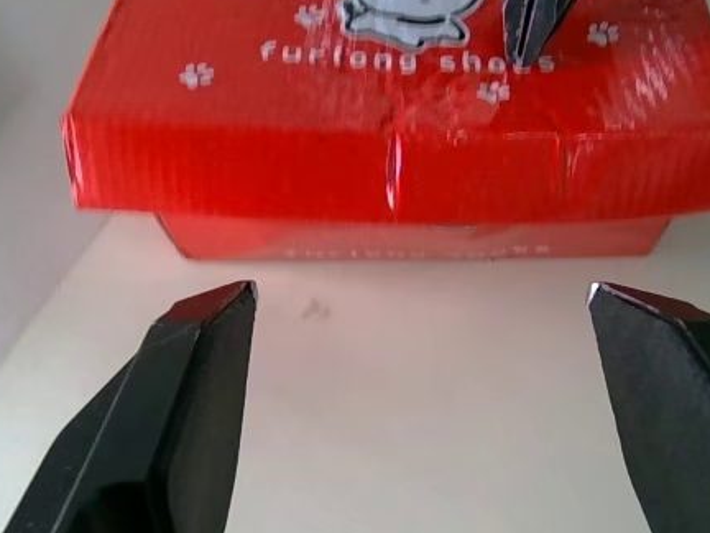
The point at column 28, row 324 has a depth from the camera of 25.5 cm.
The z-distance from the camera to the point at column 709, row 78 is 19.4 cm.
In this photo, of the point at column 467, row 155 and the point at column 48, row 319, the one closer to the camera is the point at column 467, row 155.
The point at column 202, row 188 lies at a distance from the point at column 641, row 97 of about 13.5 cm.
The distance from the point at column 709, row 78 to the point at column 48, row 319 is 24.8 cm.
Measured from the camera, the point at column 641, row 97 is 19.1 cm away.
